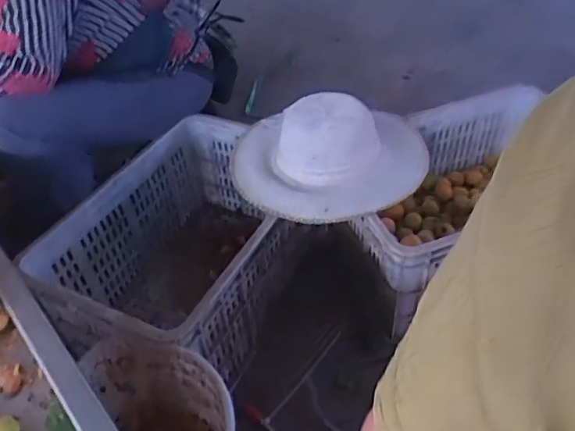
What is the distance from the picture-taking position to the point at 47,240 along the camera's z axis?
94.5cm

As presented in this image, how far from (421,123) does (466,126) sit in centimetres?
15.2

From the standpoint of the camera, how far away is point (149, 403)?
0.835 m

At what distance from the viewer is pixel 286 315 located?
1079 millimetres

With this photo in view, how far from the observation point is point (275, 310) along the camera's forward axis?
1071 millimetres

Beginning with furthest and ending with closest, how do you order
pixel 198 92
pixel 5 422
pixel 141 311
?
pixel 198 92, pixel 141 311, pixel 5 422

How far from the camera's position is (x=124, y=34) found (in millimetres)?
1034

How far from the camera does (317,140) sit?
3.139ft

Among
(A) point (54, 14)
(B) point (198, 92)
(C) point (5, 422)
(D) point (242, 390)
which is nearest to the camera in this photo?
(C) point (5, 422)

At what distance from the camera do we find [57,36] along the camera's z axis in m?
0.922

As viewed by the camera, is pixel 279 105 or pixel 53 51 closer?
pixel 53 51

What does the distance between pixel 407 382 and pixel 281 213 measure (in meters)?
0.641

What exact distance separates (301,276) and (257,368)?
0.664 feet

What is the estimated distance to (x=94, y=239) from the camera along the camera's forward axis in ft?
3.400

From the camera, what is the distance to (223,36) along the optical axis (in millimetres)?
1275

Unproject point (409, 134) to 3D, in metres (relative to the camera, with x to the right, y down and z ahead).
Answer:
(0.250, -0.165, 1.064)

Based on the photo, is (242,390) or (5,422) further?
(242,390)

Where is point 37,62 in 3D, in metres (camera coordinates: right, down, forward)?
(-0.417, -0.257, 0.869)

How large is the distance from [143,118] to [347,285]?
58.1 centimetres

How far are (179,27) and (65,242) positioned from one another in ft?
1.661

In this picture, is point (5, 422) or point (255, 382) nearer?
point (5, 422)

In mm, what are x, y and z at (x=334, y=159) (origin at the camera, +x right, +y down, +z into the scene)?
(87, -103, 959)

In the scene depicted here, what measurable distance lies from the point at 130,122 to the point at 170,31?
21.7cm
